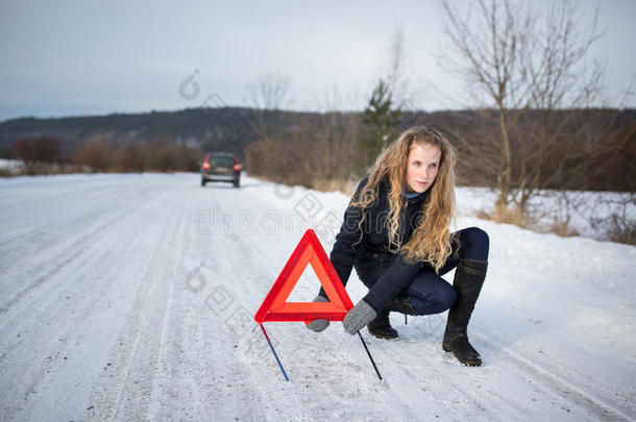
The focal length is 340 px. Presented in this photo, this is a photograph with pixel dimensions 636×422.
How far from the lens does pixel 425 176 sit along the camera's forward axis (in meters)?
2.03

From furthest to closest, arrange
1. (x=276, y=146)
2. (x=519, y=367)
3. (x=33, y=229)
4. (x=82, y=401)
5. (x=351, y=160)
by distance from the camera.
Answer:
(x=276, y=146) → (x=351, y=160) → (x=33, y=229) → (x=519, y=367) → (x=82, y=401)

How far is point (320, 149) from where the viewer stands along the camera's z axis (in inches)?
551

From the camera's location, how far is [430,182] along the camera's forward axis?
2.07 metres

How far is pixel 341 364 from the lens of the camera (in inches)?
77.7

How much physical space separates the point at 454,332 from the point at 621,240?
657 centimetres

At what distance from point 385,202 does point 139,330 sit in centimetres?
181

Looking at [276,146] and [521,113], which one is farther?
[276,146]

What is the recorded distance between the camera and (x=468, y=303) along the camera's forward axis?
2.03 meters

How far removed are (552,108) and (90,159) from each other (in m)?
33.4

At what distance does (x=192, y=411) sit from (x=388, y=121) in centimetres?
1993

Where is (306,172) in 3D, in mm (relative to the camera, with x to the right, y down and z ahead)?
(-560, -1803, 15977)

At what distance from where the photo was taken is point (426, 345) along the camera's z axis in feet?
7.33

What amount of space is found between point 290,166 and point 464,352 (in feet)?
55.7

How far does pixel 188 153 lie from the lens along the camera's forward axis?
168 ft

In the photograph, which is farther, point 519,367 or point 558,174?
point 558,174

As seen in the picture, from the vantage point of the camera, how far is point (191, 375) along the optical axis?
1789 mm

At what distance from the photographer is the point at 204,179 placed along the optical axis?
17.1 meters

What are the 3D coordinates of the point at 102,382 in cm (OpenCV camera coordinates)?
(-106, 85, 168)

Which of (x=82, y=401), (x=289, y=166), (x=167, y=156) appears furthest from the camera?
(x=167, y=156)

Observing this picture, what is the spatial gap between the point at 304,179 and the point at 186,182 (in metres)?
8.69

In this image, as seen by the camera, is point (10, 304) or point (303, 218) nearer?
point (10, 304)

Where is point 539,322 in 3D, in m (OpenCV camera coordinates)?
(1.73, 0.87, 2.66)
